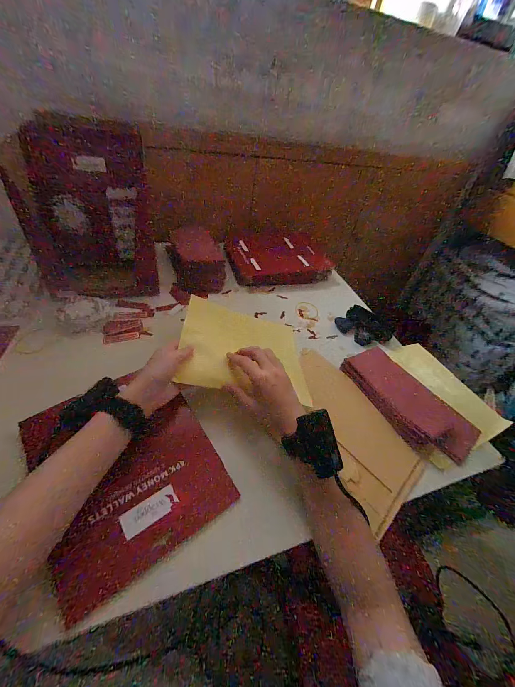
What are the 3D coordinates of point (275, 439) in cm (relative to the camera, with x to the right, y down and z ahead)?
(2.5, 12.9, 36.7)

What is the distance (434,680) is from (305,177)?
0.842m

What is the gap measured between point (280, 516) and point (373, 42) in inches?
38.96

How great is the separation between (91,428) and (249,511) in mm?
209

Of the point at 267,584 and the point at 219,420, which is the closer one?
the point at 267,584

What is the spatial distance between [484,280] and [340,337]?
875mm

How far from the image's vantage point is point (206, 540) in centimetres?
31.1

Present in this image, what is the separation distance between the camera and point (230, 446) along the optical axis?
1.211 ft

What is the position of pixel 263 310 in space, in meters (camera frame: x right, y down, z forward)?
(0.013, -0.074, 0.614)

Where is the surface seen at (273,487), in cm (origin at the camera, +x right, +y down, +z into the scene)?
(2.0, 18.3, 34.5)

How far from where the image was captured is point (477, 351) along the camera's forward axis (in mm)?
1085

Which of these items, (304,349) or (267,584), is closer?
(267,584)

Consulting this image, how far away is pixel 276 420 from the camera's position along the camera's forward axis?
37.4cm

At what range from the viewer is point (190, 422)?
37.1cm

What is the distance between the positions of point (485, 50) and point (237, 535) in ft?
4.381

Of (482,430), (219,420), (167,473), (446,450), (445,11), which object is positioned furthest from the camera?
(445,11)

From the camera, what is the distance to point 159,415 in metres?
0.357

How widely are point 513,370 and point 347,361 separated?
928 mm

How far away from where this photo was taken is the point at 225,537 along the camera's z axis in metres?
0.316

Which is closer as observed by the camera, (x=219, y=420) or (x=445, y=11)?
(x=219, y=420)

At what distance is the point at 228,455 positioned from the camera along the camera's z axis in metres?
0.365

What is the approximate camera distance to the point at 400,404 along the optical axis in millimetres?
480

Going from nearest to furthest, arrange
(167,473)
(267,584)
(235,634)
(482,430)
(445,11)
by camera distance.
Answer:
1. (235,634)
2. (267,584)
3. (167,473)
4. (482,430)
5. (445,11)
